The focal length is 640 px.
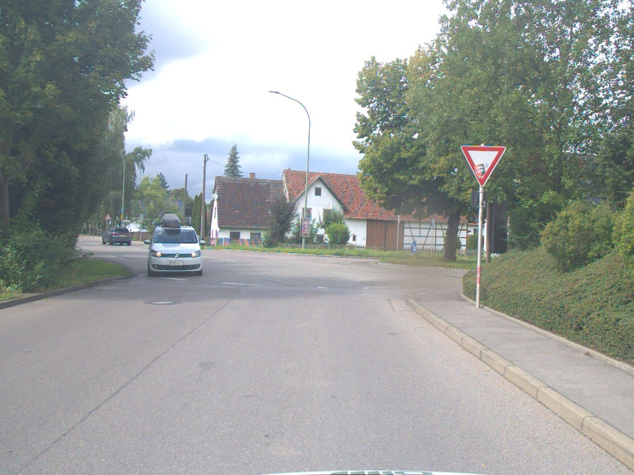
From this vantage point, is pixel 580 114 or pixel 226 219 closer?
pixel 580 114

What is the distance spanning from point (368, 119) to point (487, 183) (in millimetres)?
18854

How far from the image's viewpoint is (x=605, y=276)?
28.1ft

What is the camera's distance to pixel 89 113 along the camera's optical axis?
15524mm

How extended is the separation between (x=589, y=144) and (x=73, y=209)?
14.0 metres

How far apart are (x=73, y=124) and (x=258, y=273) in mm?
8753

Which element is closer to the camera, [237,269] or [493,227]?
[493,227]

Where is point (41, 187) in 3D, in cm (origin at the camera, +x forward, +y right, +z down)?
(1554, -654, -114)

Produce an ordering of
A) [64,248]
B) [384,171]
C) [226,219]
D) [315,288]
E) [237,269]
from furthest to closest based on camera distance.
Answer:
[226,219]
[384,171]
[237,269]
[315,288]
[64,248]

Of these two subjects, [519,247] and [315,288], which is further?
[315,288]

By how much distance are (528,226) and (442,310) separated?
3469 mm

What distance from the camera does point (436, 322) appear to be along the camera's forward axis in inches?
438

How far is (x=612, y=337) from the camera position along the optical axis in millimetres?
7107

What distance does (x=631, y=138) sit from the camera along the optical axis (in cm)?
1128

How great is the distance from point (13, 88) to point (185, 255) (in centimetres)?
902

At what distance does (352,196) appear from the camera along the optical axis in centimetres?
7010

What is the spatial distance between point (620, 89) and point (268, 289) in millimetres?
9560

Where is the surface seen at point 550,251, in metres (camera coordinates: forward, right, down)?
(9.90, 3.68, 0.20)

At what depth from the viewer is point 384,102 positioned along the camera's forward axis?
32.4 meters

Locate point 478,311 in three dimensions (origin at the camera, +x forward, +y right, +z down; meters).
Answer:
(11.59, 2.95, 1.30)

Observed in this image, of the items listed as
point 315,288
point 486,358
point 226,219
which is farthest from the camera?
point 226,219

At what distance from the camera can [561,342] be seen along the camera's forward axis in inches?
323

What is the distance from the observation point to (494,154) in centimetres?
1202
